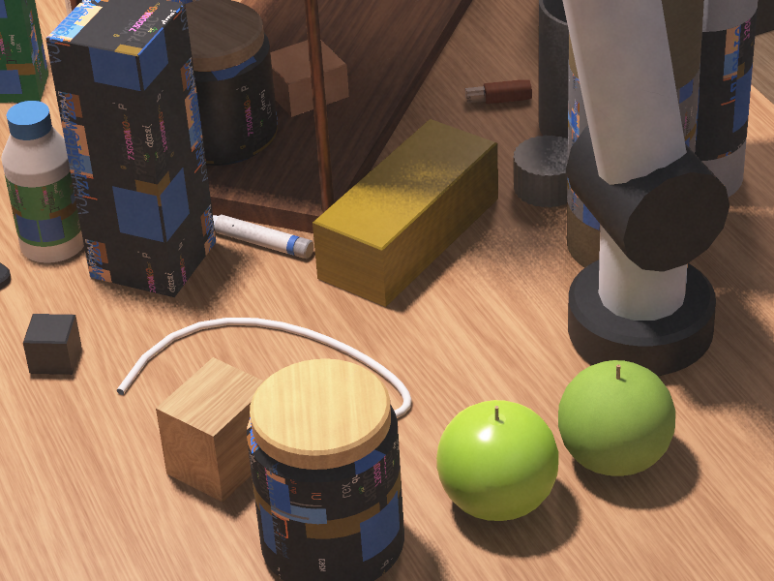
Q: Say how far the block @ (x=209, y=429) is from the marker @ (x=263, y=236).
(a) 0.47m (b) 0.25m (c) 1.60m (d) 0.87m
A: (b) 0.25m
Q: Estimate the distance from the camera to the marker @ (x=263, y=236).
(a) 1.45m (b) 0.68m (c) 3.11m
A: (a) 1.45m
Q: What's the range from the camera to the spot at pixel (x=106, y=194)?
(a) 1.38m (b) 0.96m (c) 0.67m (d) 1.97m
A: (a) 1.38m
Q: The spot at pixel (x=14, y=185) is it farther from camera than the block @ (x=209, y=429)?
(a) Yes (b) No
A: (a) Yes
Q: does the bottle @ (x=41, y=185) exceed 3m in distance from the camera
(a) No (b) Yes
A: (a) No
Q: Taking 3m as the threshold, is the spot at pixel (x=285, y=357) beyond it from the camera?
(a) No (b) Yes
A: (a) No
